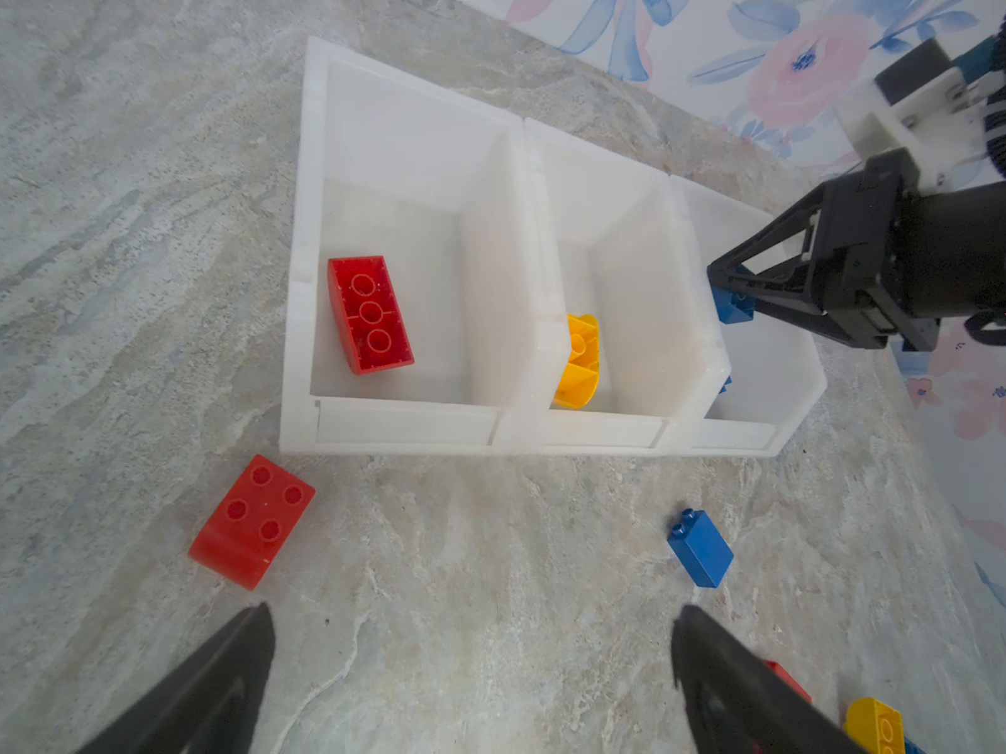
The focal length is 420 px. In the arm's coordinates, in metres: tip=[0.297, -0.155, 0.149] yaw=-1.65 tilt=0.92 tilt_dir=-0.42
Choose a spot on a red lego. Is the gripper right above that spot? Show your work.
Red lego: pixel (253, 519)
Going straight down, the gripper lands at: (355, 598)
Error right in the picture ≈ -0.051 m
Error up in the picture ≈ 0.032 m
Picture right, in the arm's axes = (cos(yaw), sin(yaw)) = (cos(-1.65), sin(-1.65)) = (-0.079, -0.997)
Picture up, in the arm's axes = (-sin(yaw), cos(yaw)) = (0.997, -0.079)
Move = error right × picture right + error up × picture up = -0.051 × (-0.079, -0.997) + 0.032 × (0.997, -0.079) = (0.036, 0.048) m
Target = tip + move = (0.297, -0.155) + (0.036, 0.048) = (0.333, -0.107) m
Length of the move = √(0.036² + 0.048²) = 0.060 m
Lined up (within 0.02 m)? 0.060 ≥ 0.02, so no
